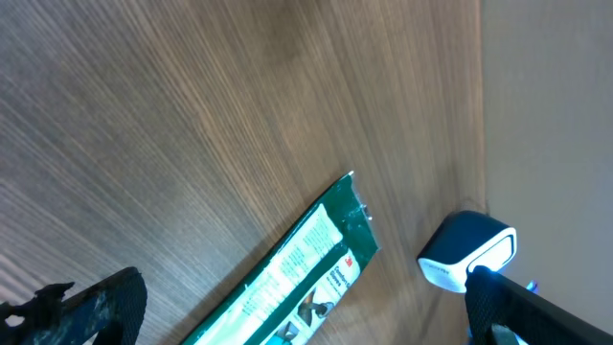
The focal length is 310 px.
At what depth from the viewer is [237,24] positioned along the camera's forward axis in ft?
0.668

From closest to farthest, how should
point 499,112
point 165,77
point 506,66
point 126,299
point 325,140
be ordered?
point 126,299, point 165,77, point 325,140, point 506,66, point 499,112

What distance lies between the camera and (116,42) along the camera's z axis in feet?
0.549

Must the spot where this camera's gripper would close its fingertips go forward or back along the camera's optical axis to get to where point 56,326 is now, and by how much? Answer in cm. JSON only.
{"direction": "back", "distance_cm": 3.1}

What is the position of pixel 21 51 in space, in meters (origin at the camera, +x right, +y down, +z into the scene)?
(-0.136, -0.058, 0.146)

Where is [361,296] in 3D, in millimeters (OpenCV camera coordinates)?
(67, 155, 390)

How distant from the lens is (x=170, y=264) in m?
0.223

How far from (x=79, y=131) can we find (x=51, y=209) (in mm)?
46

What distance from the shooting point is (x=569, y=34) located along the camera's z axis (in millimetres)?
341

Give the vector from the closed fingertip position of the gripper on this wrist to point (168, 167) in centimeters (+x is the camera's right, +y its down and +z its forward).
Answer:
(-9.0, -3.8, 10.7)

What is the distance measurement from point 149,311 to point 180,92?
157 millimetres

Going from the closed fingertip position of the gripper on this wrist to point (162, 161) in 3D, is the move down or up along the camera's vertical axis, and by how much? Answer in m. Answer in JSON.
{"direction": "up", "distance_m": 0.041}

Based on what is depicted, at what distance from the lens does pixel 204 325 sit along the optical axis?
24.4 centimetres

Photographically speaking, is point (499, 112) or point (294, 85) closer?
point (294, 85)

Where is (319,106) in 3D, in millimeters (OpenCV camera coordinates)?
(10, -56, 265)

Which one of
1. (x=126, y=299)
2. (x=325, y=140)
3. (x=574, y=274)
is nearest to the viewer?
(x=126, y=299)

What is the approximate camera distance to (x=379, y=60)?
11.57 inches

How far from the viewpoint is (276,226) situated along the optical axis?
273 mm

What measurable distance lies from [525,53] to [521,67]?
0.019 metres

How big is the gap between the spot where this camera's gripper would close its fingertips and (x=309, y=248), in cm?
19.4

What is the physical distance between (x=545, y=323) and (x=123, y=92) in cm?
20.6

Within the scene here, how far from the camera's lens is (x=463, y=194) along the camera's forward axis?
19.22 inches

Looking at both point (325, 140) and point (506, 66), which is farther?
point (506, 66)

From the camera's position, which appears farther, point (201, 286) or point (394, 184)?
point (394, 184)

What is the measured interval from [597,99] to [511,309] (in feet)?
1.384

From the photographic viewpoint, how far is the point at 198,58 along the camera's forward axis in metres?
0.195

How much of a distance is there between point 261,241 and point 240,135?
0.095 metres
